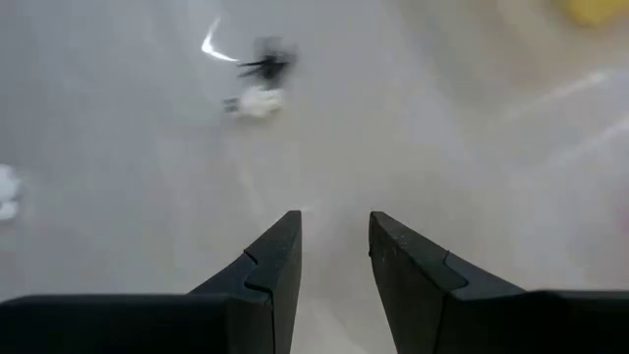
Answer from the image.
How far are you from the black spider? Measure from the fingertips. 12.8 centimeters.
